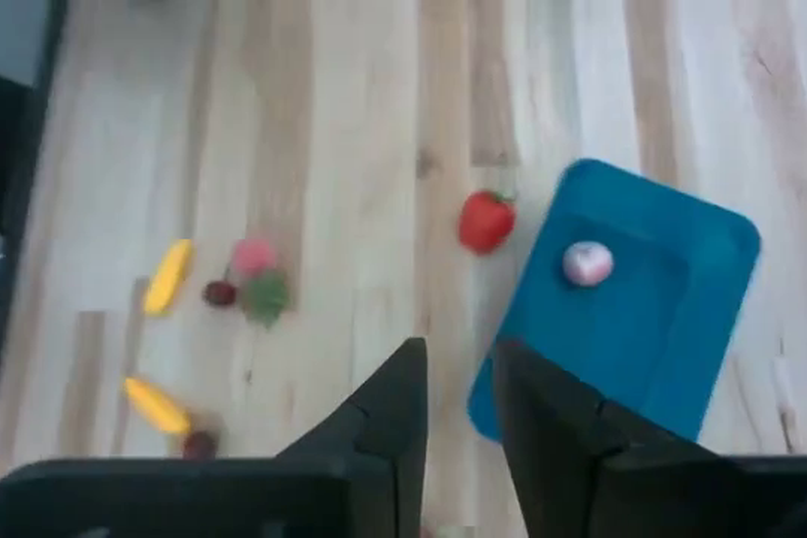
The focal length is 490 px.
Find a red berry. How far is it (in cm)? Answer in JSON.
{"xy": [218, 290], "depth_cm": 35.3}
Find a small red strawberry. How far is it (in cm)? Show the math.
Position in the image: (487, 218)
Endpoints: (472, 249), (499, 194)
Size in pixels = √((499 - 472)² + (249 - 194)²) = 61 px
True size ≈ 4.4 cm
Depth = focal length × true size / size in pixels = 490 × 4.4 / 61 = 35.3 cm
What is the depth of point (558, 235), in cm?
36.3
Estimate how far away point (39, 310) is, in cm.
37.8
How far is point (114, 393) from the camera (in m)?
0.360
